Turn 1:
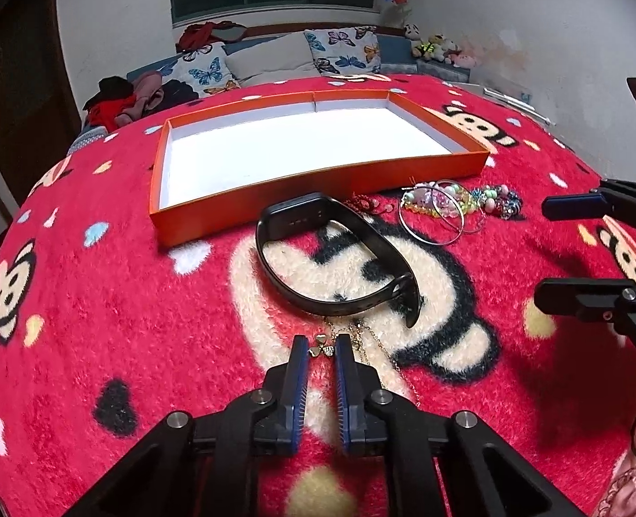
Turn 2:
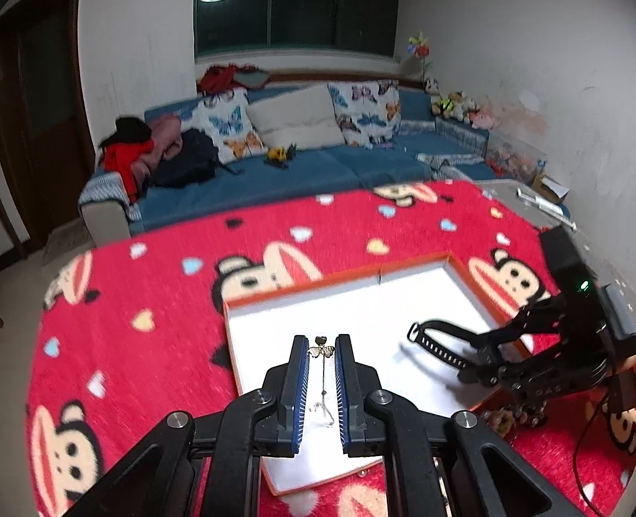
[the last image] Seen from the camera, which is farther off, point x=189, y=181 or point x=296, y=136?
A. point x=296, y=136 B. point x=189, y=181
A
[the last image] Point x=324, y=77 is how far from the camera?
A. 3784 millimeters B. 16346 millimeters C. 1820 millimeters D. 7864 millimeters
C
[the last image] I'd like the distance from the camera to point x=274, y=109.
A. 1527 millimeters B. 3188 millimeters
A
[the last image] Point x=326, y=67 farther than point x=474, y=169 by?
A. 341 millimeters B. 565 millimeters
B
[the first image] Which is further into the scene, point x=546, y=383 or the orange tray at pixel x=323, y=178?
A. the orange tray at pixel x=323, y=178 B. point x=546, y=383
A
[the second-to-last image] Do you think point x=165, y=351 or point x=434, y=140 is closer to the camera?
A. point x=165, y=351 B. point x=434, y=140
A
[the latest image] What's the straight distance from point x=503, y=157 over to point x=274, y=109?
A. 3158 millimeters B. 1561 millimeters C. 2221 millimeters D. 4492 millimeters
B
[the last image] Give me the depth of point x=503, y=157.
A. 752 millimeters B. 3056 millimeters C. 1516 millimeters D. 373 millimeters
C
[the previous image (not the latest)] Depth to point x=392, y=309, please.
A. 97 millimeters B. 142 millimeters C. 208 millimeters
B
